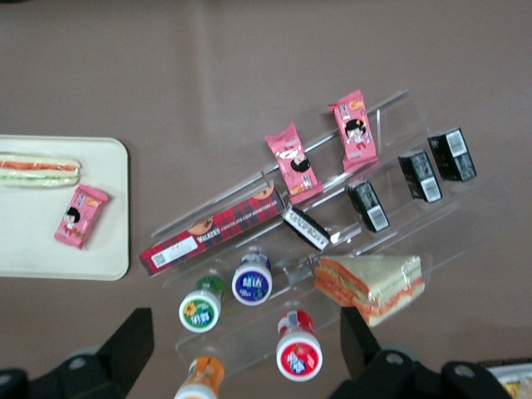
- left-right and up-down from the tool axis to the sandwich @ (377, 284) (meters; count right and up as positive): 0.13, -0.06
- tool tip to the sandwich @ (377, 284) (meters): 0.24
